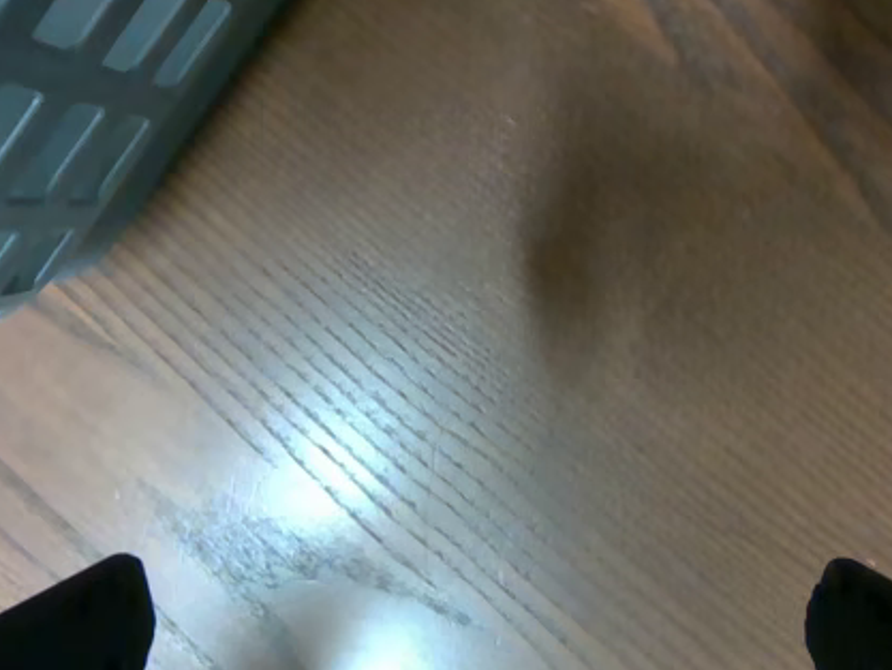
alignment move for the grey basket seen at (1, 88)?
[A] left 0.086m, up 0.061m
[B] right 0.086m, up 0.061m
[C] right 0.086m, down 0.061m
[D] left 0.086m, down 0.061m
=> A
Give the along-axis distance from the fingertip plane to the grey basket seen at (1, 88).
[A] 0.128m
[B] 0.518m
[C] 0.257m
[D] 0.063m
=> D
